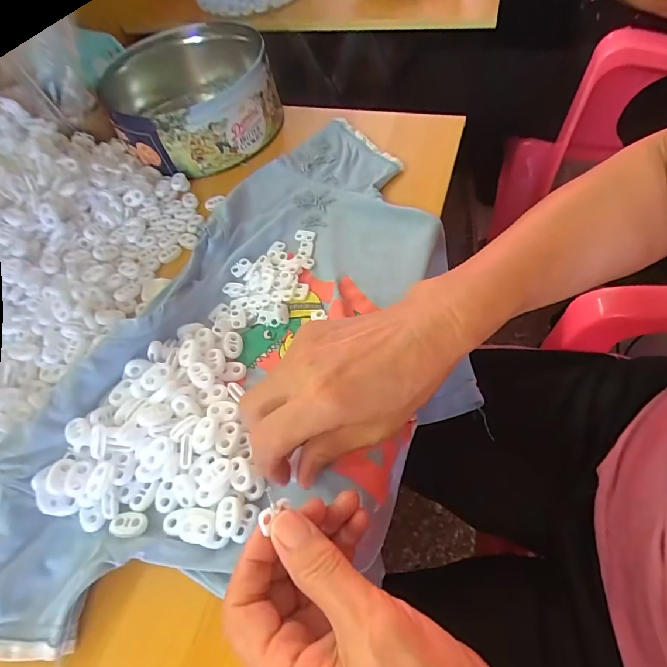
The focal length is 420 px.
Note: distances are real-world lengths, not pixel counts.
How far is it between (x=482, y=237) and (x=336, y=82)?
1.547 ft

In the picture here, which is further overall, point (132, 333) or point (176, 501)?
point (132, 333)

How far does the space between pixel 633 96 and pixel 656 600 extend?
0.680 meters

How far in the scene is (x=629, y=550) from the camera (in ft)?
0.962

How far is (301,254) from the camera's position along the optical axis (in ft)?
1.235

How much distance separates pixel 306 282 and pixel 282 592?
0.230 m

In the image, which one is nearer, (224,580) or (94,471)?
(224,580)

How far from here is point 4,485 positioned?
0.271m

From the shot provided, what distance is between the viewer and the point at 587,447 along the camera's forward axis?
362 millimetres

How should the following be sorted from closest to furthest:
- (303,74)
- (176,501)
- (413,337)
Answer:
1. (413,337)
2. (176,501)
3. (303,74)

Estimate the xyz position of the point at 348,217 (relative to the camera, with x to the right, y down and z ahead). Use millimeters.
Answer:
(14, -109, 400)

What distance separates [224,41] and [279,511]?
0.550 m

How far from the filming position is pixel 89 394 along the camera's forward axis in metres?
0.301

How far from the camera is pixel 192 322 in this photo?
0.341 metres

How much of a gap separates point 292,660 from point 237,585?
3.7cm

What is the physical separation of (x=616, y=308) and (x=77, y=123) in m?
0.578

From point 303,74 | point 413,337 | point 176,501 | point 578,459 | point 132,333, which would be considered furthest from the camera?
point 303,74

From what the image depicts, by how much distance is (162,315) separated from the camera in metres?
0.326

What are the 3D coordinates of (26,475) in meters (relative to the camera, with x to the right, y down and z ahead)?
(-0.200, 0.093, 0.277)

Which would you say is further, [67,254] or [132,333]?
[67,254]

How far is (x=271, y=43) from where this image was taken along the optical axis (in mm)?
721

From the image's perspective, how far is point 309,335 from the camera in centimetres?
25.5

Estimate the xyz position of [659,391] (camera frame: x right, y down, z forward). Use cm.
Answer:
(27.9, 5.0, 36.4)
